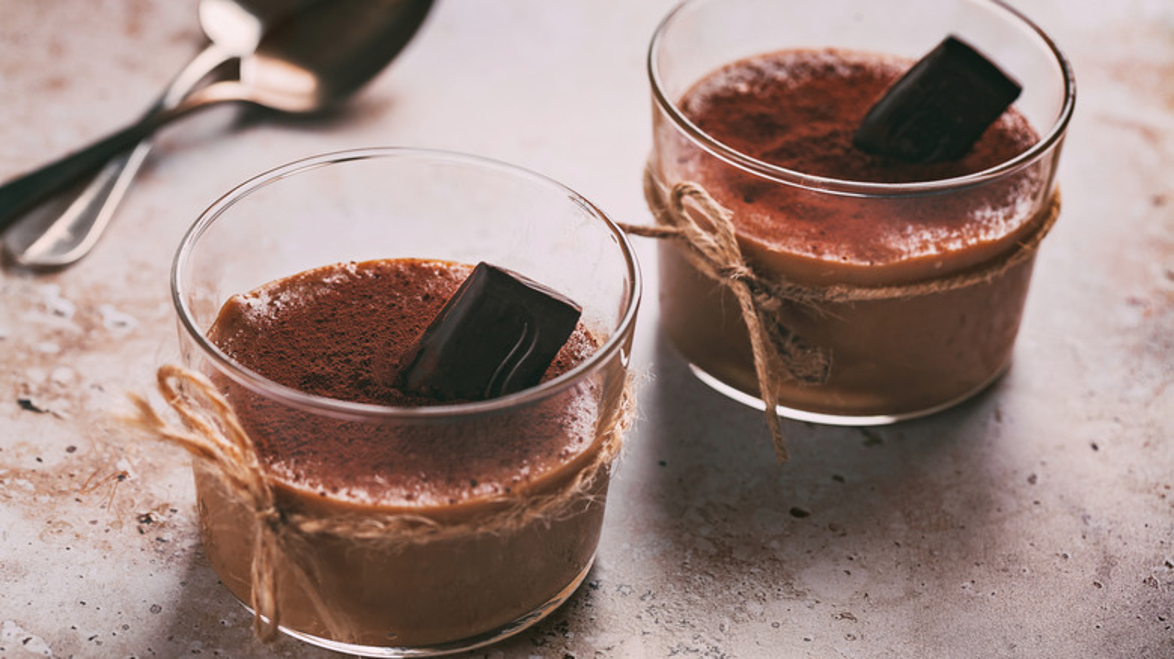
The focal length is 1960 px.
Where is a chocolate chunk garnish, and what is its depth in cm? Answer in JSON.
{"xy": [489, 339], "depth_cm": 36.0}
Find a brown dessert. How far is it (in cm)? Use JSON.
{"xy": [401, 467], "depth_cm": 34.3}
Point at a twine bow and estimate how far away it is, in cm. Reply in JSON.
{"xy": [297, 531], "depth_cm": 34.3}
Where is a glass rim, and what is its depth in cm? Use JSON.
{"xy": [369, 408], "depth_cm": 32.8}
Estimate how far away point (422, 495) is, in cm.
34.2
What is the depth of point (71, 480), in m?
0.403
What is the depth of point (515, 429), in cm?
34.6
